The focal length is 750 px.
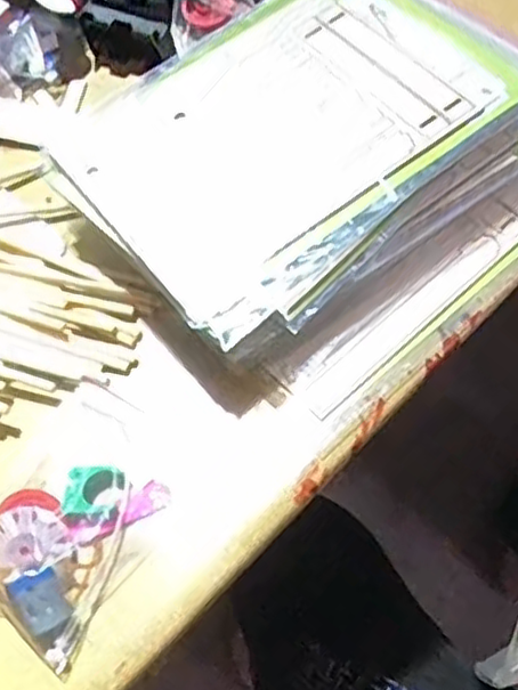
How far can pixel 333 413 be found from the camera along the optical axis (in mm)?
362

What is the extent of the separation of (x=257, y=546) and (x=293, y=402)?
0.072m

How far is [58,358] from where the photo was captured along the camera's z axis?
0.384m

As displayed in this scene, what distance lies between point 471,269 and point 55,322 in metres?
0.219

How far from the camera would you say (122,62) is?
49.2 cm

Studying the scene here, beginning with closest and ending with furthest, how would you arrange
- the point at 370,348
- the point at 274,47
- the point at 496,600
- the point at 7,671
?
the point at 7,671, the point at 370,348, the point at 274,47, the point at 496,600

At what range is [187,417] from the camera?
0.371m

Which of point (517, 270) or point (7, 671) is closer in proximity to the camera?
point (7, 671)

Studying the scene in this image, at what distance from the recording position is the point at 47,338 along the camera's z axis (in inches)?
15.32

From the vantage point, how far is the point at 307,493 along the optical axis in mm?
351

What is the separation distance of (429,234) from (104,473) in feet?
0.658

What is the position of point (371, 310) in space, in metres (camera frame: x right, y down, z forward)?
(0.056, -0.017, 0.378)

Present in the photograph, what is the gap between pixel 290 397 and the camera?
36.9 cm

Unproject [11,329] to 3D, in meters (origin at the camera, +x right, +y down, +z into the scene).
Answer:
(-0.126, -0.008, 0.390)

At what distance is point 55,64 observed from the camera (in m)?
0.483

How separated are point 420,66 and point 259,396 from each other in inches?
7.43

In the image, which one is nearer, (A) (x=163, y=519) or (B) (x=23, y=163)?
(A) (x=163, y=519)

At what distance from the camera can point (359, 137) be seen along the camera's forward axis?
379mm

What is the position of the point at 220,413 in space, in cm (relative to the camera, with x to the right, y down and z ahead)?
(-1.9, 3.4, 37.1)

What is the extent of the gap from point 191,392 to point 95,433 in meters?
0.051

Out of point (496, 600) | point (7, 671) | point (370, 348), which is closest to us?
point (7, 671)

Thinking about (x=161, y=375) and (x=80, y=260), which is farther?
(x=80, y=260)

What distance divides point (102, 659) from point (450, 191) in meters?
0.278
